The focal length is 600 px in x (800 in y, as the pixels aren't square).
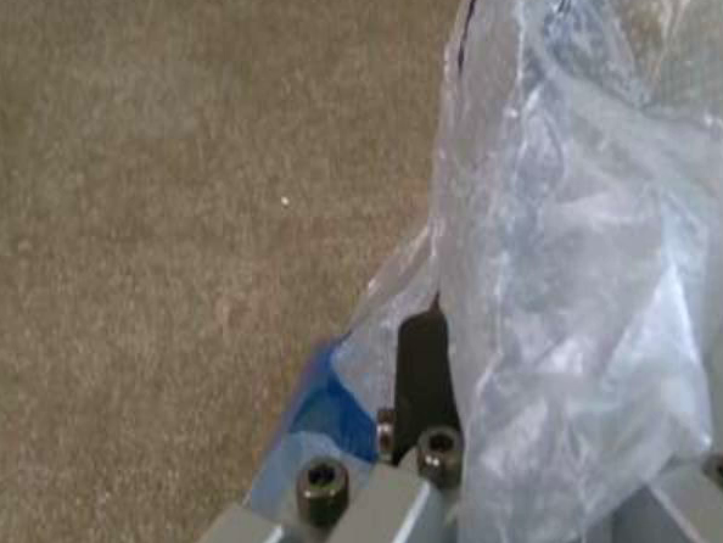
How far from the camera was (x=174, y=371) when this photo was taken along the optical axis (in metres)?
0.36

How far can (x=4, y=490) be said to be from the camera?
12.56 inches

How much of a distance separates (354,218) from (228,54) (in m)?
0.15

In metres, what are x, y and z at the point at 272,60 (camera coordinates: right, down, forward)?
(-0.070, -0.126, 0.492)

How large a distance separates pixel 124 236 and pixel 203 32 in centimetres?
16.2

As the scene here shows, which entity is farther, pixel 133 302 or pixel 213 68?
pixel 213 68

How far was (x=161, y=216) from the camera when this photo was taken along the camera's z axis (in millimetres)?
409

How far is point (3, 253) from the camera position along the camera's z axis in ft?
1.25

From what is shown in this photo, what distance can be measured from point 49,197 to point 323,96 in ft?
0.65

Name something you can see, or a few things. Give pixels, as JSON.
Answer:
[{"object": "crinkled clear bag", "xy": [587, 231]}]

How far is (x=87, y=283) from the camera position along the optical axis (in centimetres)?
37.9

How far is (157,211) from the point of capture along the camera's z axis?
0.41 meters

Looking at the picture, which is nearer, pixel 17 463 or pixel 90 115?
pixel 17 463

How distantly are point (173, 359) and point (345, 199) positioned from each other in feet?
0.48

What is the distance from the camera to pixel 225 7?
0.51m

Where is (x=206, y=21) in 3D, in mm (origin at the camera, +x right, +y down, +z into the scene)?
(-123, -151, 501)

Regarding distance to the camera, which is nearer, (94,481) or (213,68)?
(94,481)

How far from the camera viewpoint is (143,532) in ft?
1.04
